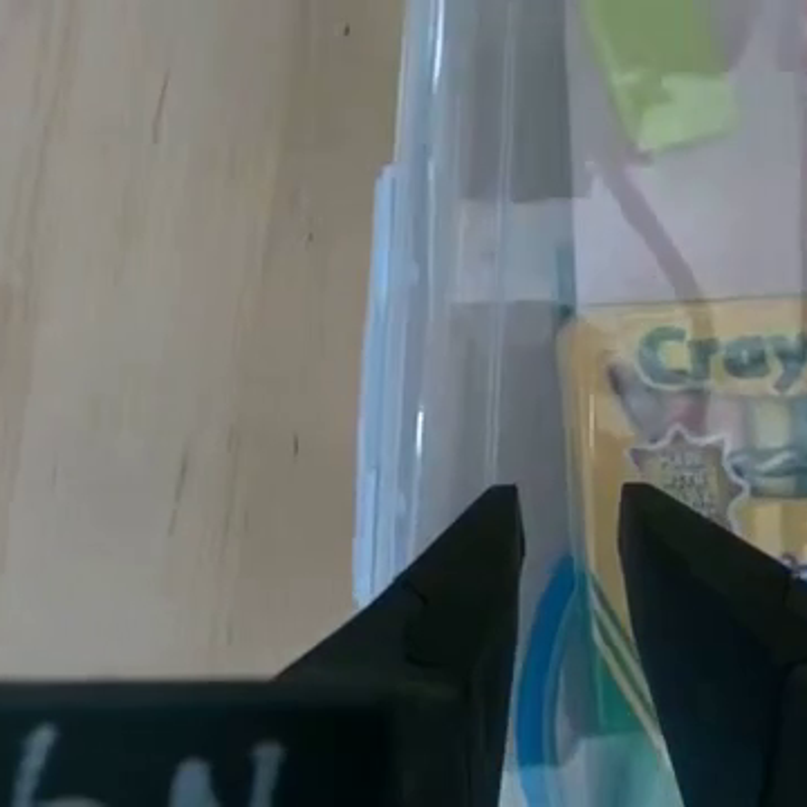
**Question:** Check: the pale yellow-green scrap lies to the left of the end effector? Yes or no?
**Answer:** No

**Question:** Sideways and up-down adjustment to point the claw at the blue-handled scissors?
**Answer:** You'd go 0.3 cm to the left and 4.2 cm down.

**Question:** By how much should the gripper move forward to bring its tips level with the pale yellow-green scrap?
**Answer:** Approx. 7.2 cm.

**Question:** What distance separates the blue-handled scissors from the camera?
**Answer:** Approximately 14.5 cm.

